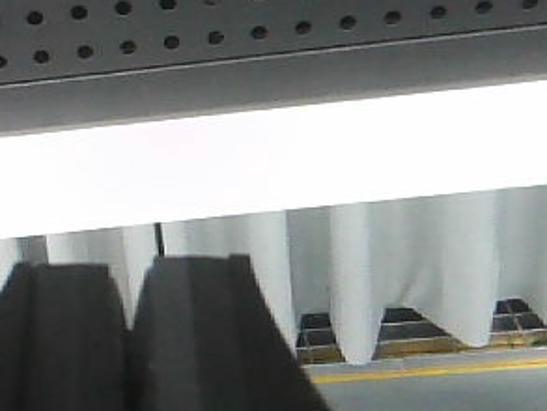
**Check: pixel (105,361) nearer than 1.5 inches to camera? (Y/N)**
N

**Can you measure pixel (152,376) to pixel (230,163)? No need to be exact. Say it as you would aloud.**
ten inches

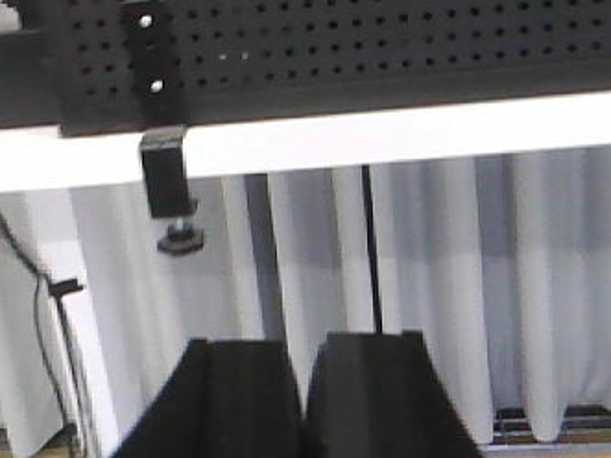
**Check: pixel (266,455) nearer than 9 inches to camera? (Y/N)**
Y

**Can you measure pixel (266,455) to pixel (360,180)? No need to be exact. Say it as you would aloud.**
forty-nine inches

